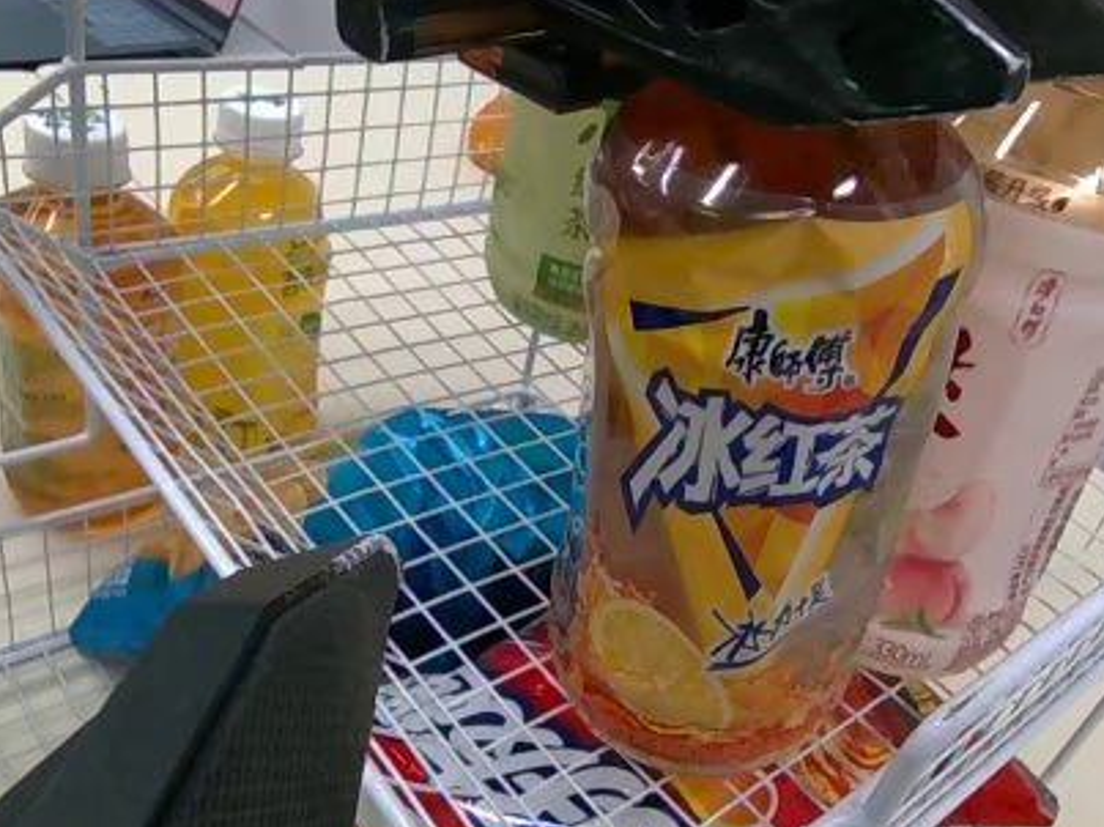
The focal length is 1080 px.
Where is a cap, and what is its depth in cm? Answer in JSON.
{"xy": [50, 135], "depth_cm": 30.6}
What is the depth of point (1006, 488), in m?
0.23
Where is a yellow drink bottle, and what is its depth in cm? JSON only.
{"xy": [256, 294], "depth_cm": 37.9}
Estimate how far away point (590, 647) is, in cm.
21.5
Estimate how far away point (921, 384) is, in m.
0.18
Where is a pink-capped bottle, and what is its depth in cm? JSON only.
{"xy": [1097, 190], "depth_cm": 20.0}
